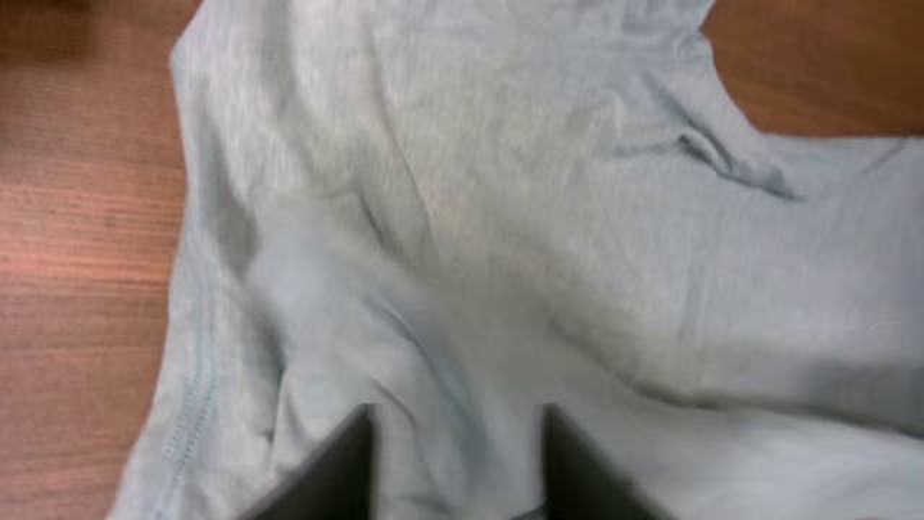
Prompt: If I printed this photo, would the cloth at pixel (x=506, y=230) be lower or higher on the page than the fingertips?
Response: higher

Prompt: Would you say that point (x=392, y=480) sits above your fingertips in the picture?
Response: no

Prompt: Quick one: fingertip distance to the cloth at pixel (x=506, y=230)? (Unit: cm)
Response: 14.7

